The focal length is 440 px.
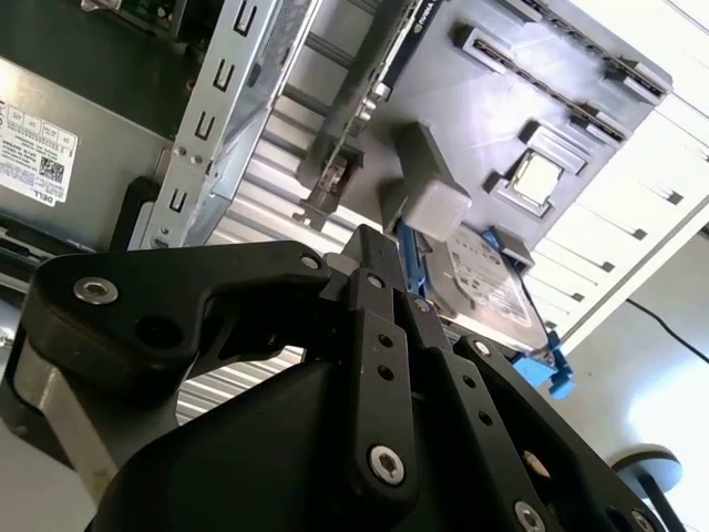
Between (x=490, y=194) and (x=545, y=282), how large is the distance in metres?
0.12

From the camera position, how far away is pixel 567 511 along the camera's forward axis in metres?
0.08

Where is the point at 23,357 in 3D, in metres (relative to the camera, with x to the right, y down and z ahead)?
(-0.053, 0.015, 0.070)

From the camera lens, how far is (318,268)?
0.371 feet

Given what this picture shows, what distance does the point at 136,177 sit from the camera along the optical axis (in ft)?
0.66

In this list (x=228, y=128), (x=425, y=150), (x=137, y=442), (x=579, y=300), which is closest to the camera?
(x=137, y=442)

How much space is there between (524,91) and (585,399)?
169.8 cm

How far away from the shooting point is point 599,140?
1.112 feet

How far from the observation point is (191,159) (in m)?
0.18

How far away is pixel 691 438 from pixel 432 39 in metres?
2.22

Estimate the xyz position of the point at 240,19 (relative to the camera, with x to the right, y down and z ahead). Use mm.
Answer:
(-41, -89, 157)

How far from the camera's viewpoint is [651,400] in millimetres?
1697

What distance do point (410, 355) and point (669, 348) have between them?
1851 mm

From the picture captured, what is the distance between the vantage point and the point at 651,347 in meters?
1.55

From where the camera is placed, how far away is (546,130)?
1.084ft

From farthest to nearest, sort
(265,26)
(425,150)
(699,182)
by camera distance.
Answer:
(699,182), (425,150), (265,26)

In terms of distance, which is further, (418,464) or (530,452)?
(530,452)

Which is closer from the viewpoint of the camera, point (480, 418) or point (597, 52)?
point (480, 418)

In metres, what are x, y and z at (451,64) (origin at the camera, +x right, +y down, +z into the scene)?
(0.071, -0.145, 0.316)

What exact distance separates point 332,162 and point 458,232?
0.13 metres

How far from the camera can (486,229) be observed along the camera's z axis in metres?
0.38

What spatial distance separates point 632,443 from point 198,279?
7.357ft
